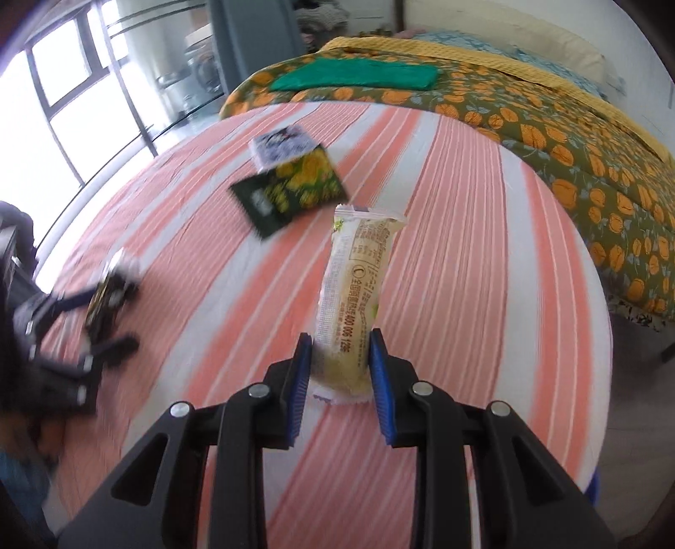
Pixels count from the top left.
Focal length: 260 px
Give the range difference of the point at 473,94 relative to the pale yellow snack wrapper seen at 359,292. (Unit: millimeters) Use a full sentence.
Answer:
The difference in camera distance, the point at 473,94 minus the pale yellow snack wrapper seen at 359,292, is 213 millimetres.
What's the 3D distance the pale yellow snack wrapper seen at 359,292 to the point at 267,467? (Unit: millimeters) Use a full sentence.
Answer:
The pale yellow snack wrapper seen at 359,292 and the point at 267,467 are 102 millimetres apart.
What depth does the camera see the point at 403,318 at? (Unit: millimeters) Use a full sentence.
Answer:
The point at 403,318 appears at a camera distance of 144 millimetres.
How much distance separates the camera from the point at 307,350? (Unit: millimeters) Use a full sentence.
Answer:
Relative to the camera, the point at 307,350 sits at a depth of 108 millimetres.
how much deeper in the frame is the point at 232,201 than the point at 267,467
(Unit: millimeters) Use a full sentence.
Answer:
Taking the point at 267,467 as the reference, the point at 232,201 is farther away by 124 millimetres.
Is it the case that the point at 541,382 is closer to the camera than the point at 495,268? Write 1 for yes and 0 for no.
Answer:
1
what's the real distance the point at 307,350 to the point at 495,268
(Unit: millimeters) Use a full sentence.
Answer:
The distance of the point at 307,350 from the point at 495,268 is about 136 millimetres.
